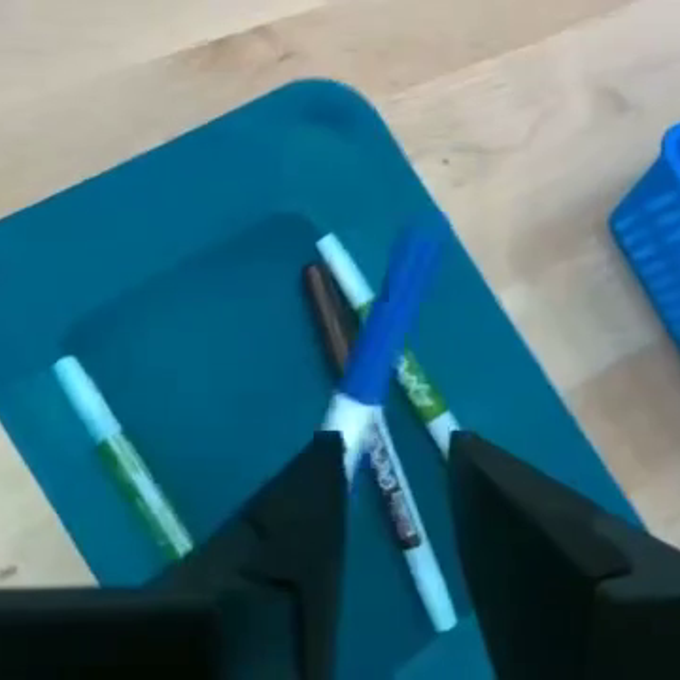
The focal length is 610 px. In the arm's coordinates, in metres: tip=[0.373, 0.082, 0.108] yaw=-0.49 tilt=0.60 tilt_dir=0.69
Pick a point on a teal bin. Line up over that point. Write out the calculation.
Teal bin: pixel (8, 284)
Spot straight below the gripper: (281, 461)
Offset right in the picture ≈ -0.082 m
Offset up in the picture ≈ 0.045 m
Picture right, in the arm's axes = (cos(yaw), sin(yaw)) = (cos(-0.49), sin(-0.49)) = (0.882, -0.471)
Picture up, in the arm's axes = (-sin(yaw), cos(yaw)) = (0.471, 0.882)
Move = offset right · picture right + offset up · picture up = -0.082 · (0.882, -0.471) + 0.045 · (0.471, 0.882) = (-0.051, 0.078) m
New position = tip + move = (0.373, 0.082) + (-0.051, 0.078) = (0.322, 0.160) m
Distance to move = √((-0.051)² + 0.078²) = 0.093 m
Lined up before the move (within 0.02 m)? 0.093 ≥ 0.02, so no
